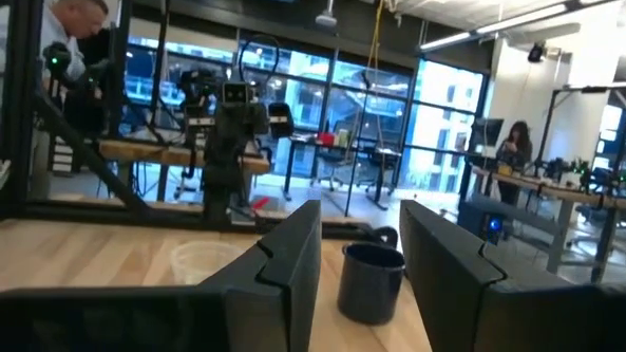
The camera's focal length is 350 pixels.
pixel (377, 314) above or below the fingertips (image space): below
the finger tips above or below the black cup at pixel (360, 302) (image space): above
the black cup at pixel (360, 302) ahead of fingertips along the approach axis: 284 mm
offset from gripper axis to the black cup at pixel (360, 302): 23 mm right, 299 mm down
